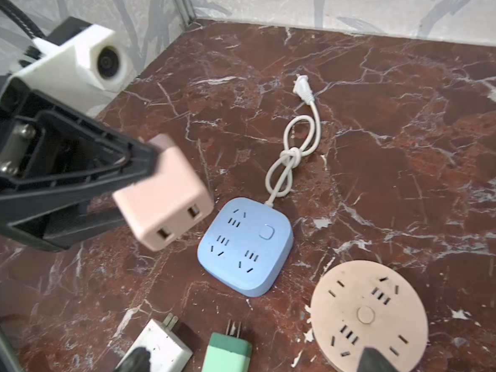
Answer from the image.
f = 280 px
Suppose the fingertips of the gripper sit at the origin. Along the camera axes, x right, y forward, z up, where is the pink USB charger, in cm?
Answer:
(-4.1, 4.5, 4.8)
How would the fingertips need to move, in cm along the camera axes x right, y forward, z up, to reach the blue power strip? Give x, y, z.
Answer:
(-0.5, 23.6, -0.1)
